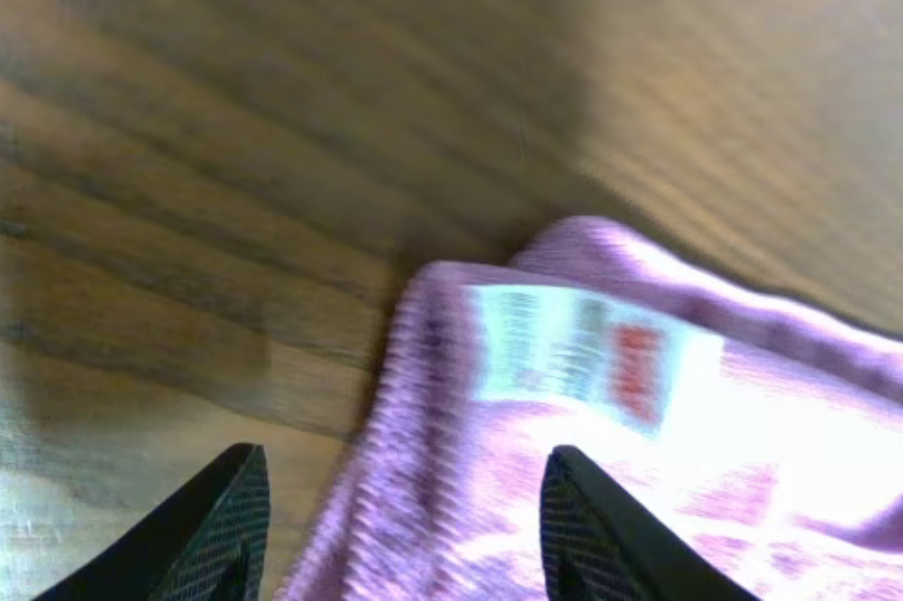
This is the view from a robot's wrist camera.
Question: i need the depth for the small white label located at x=551, y=338
Answer: 5.2 in

Question: find the forward offset of the purple cloth located at x=902, y=526 from the fingertips along the approach axis
Answer: 3.8 in

Question: To get the purple cloth located at x=902, y=526 straight ahead of the gripper, up or down in its camera view?
Answer: down

